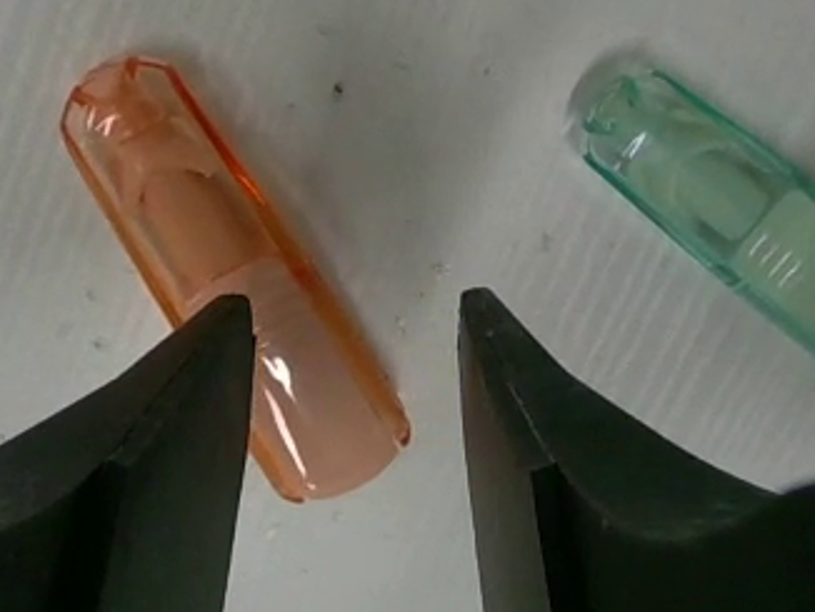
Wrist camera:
Should the TCP slide left or right to align with the orange translucent capsule seen at <231, 273>? Tell me briefly.
I'd say left.
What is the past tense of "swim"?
Swam
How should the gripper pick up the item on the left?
Gently, across its narrow sides
Would the green translucent capsule seen at <756, 221> remain out ahead of the end effector after it moves 10 mm forward? Answer yes or no.
Yes
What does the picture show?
Two dark gripper fingers reach over a pale surface with a see-through orange object on the left and a similar green one at the right edge.
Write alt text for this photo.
A dark two-fingered gripper above orange and green translucent objects on a pale surface.
